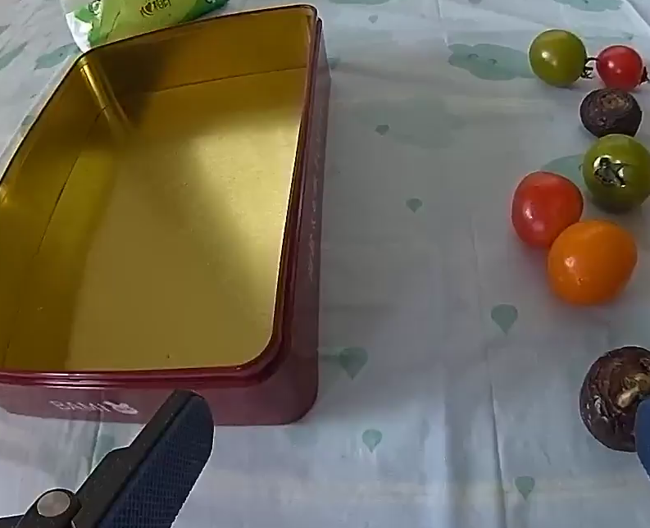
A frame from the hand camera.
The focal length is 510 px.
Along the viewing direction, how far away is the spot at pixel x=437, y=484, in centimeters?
Close to 16.6 cm.
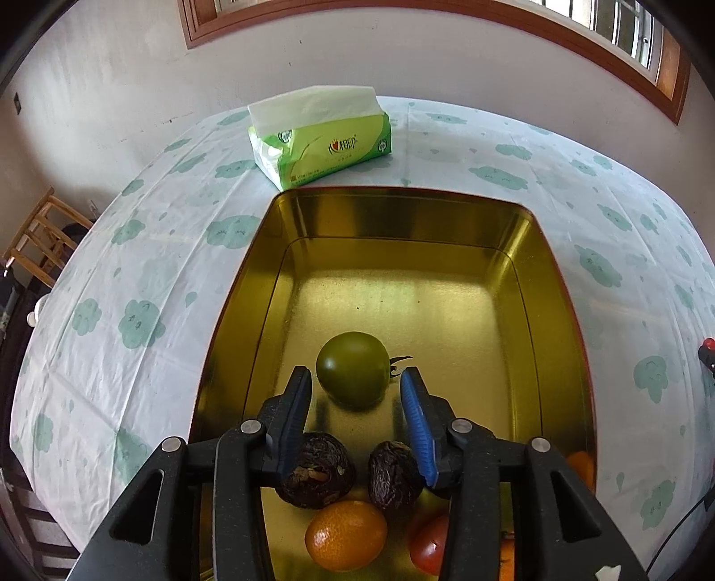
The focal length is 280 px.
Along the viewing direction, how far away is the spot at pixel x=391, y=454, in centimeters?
Close to 10.3 cm.
